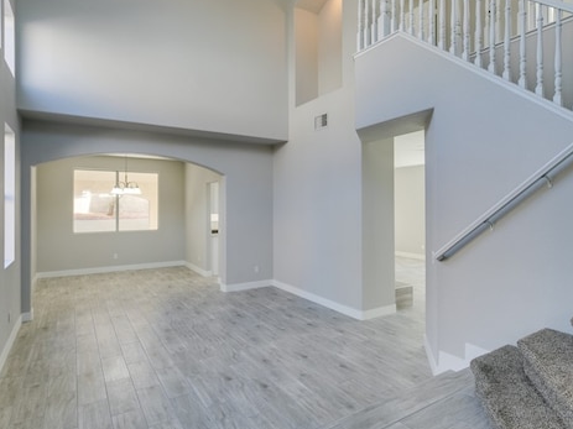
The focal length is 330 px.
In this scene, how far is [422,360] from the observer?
10.7 ft

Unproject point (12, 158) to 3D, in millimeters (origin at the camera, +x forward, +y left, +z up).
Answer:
(4334, 3258, 679)

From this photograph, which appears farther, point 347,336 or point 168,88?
point 168,88

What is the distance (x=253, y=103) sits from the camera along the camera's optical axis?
5801 mm

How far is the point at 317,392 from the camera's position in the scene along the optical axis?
280cm

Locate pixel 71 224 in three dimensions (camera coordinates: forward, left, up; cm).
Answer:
(810, 484, -21)

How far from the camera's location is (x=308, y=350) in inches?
143

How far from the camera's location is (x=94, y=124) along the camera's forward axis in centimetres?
513

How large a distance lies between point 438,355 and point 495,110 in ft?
6.95

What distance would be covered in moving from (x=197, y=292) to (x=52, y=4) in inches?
185

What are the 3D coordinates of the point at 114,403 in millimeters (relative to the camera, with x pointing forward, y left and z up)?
(2795, 1327, -1478)

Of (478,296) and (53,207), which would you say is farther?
(53,207)

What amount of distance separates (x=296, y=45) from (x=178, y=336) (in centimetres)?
510

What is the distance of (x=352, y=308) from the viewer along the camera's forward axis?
467 cm

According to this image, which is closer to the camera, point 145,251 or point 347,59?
point 347,59

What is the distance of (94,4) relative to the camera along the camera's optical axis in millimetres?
4698

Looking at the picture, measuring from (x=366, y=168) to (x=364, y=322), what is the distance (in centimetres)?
207

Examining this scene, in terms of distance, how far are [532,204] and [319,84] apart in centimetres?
486

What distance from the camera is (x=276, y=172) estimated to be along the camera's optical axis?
6491 millimetres

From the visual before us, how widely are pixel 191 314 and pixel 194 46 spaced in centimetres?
410

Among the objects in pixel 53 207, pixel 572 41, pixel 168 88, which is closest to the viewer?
pixel 572 41

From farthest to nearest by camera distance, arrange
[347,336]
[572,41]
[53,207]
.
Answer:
1. [53,207]
2. [347,336]
3. [572,41]

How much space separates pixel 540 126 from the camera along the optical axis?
2.13 metres
